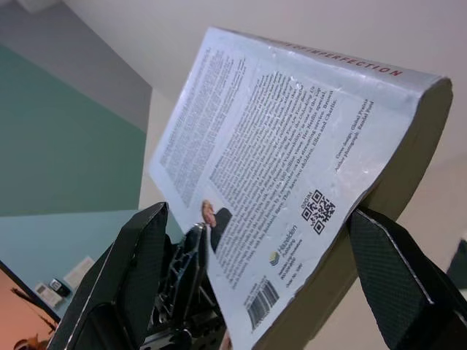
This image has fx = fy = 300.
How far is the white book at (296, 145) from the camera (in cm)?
13.9
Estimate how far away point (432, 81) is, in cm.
8.9
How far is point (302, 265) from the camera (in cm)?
11.0
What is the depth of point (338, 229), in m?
0.101
